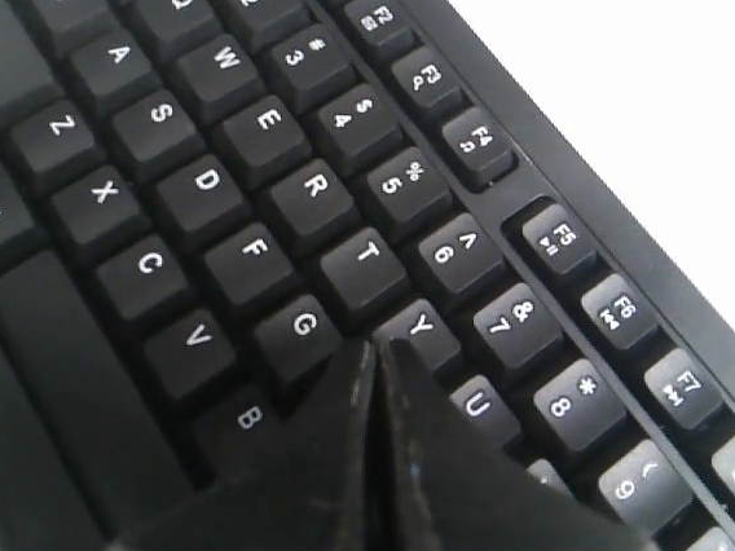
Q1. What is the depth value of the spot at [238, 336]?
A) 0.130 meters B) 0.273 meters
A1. A

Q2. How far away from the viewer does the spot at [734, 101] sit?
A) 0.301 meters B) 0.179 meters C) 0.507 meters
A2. B

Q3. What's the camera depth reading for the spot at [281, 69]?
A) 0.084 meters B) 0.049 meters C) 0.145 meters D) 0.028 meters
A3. C

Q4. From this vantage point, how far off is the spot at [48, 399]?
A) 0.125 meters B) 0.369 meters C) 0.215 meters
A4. A

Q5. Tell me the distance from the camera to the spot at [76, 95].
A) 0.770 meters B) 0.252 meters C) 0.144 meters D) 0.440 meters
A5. C

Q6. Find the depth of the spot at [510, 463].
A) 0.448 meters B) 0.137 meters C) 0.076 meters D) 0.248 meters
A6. C

